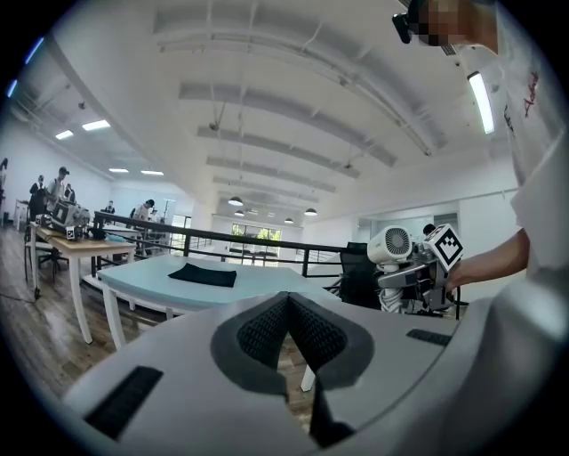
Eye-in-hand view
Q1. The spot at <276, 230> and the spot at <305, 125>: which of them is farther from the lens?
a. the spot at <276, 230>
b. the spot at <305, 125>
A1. a

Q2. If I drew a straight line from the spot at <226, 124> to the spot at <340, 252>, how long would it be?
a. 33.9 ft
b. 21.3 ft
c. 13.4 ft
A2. c

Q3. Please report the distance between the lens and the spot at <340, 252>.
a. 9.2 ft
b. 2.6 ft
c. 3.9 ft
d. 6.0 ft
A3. d

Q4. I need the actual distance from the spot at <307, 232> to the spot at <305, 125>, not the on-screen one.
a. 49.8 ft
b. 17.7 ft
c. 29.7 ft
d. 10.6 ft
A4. b

